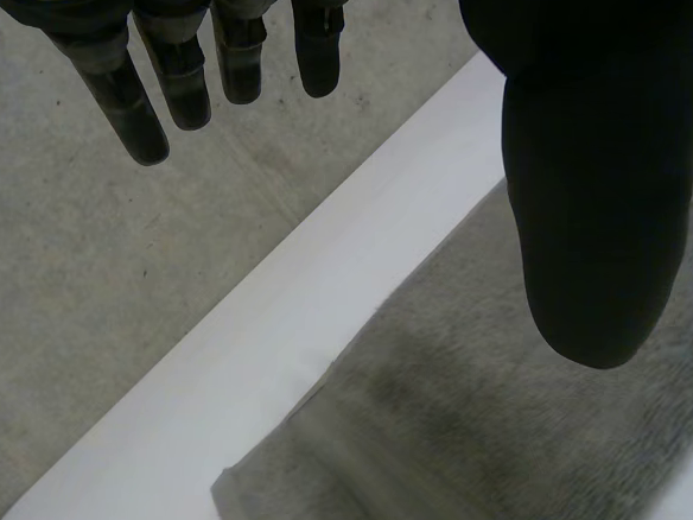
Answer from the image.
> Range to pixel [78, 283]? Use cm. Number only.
57.6
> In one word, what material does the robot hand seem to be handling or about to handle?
Cloth
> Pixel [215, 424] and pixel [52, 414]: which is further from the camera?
pixel [52, 414]
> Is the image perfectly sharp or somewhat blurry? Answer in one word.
Blurry
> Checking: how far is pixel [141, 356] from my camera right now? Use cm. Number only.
61.8
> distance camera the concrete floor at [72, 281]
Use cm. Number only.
57.2
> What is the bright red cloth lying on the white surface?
The cloth on the white surface is grey, not red.
